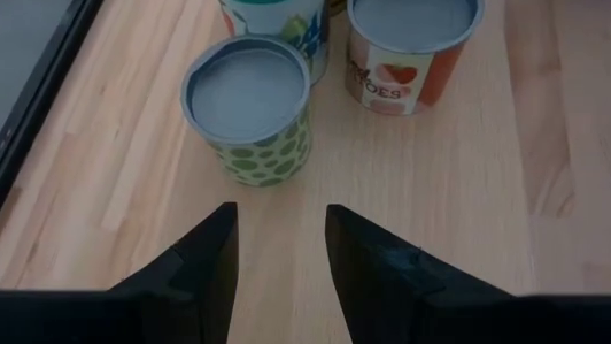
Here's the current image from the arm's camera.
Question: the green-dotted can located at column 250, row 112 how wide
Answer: 0.061 m

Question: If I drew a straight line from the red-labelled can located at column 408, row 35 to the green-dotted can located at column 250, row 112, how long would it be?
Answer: 0.088 m

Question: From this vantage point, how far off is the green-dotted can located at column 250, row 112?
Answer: 0.182 m

